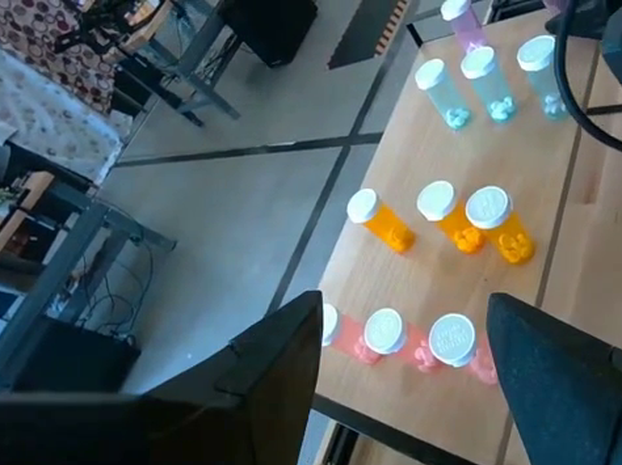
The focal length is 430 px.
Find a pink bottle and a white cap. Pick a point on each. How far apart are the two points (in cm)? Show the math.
Pink bottle: pixel (395, 339), depth ≈ 24.5 cm
White cap: pixel (490, 207), depth ≈ 25.3 cm
Gap across the image ≈ 9.5 cm
Depth gap = 25.3 − 24.5 = 0.8 cm
Straight-line distance = √(gap across the image² + depth gap²) = √(9.5² + 0.8²) = 9.5 cm
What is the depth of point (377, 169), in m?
0.426
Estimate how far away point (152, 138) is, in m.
4.412
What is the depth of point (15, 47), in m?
3.751
